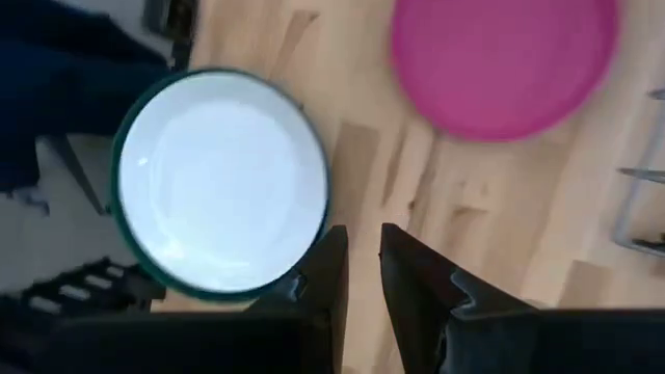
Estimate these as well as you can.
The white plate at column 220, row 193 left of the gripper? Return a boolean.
True
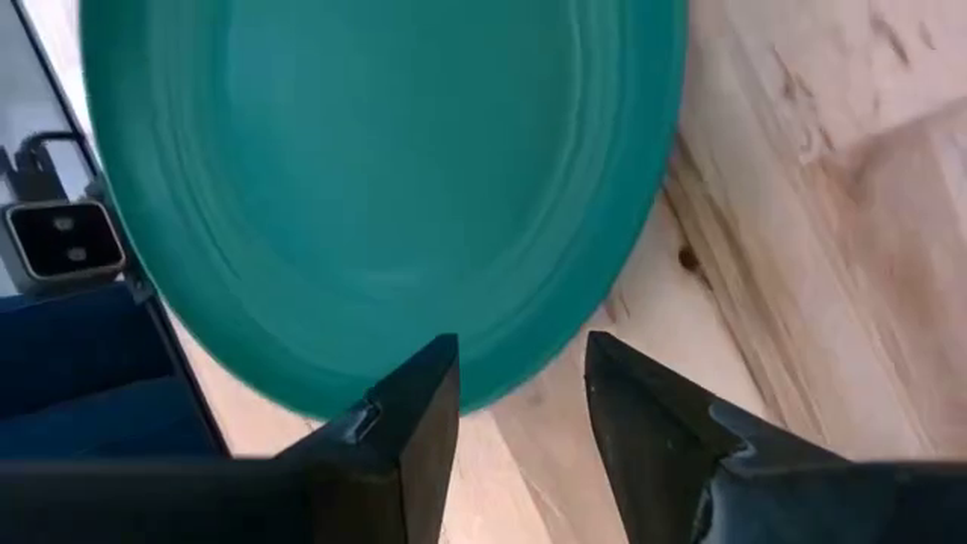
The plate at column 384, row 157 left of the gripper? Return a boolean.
True
